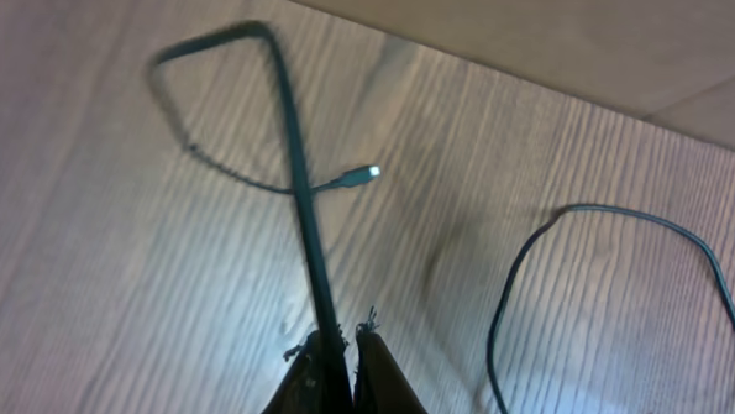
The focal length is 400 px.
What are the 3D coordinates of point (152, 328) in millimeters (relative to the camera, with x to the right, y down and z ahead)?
(-160, 90, 292)

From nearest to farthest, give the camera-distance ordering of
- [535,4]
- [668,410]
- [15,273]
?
[535,4], [15,273], [668,410]

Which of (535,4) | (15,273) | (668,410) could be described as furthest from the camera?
(668,410)

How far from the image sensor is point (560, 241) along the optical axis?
32.7 cm

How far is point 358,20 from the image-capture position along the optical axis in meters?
0.333

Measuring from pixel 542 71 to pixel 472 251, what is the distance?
0.158m

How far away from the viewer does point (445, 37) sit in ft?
1.055

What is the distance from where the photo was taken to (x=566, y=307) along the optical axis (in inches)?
12.63

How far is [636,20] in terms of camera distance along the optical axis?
9.95 inches

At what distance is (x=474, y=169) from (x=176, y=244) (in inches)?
9.54

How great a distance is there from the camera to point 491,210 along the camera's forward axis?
12.80 inches

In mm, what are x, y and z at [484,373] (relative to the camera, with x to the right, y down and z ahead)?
(90, 128, 309)

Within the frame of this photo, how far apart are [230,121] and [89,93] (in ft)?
0.376

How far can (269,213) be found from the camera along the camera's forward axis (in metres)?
0.311

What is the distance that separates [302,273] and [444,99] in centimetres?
18.2

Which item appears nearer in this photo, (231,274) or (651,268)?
(231,274)

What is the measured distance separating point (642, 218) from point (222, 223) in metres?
0.339

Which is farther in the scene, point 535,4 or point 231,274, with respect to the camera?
point 231,274

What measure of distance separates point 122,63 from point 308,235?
0.205 metres

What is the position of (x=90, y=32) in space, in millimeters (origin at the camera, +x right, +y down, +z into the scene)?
(-226, -142, 316)

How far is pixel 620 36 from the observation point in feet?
0.881

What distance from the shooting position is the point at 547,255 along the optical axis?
325mm
